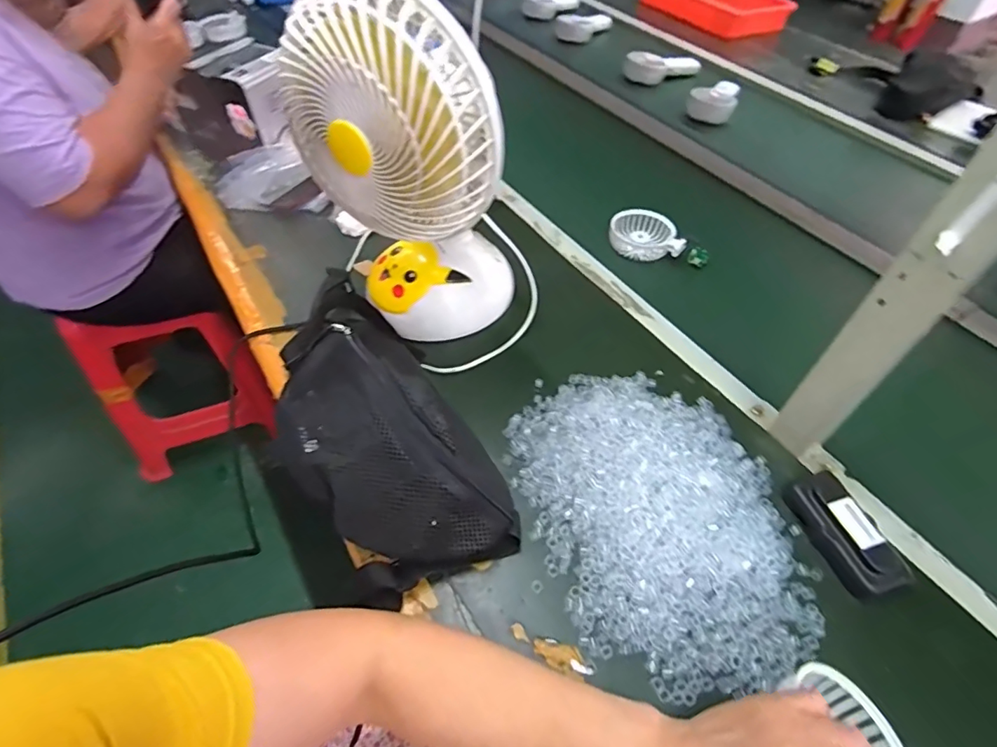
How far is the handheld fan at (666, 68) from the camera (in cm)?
118.0
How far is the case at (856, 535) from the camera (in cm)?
45.0
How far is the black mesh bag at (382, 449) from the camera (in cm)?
48.9
